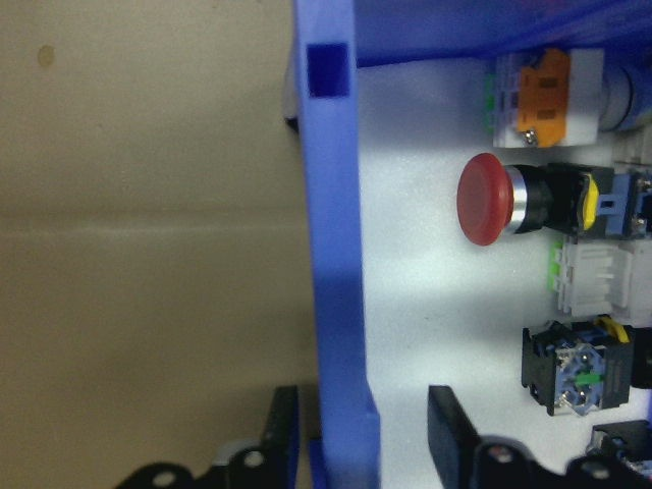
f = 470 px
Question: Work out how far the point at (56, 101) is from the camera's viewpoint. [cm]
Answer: 21.5 centimeters

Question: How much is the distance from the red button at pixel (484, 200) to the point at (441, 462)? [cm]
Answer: 10.2 centimeters

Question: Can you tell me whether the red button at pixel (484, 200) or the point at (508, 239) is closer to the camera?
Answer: The red button at pixel (484, 200)

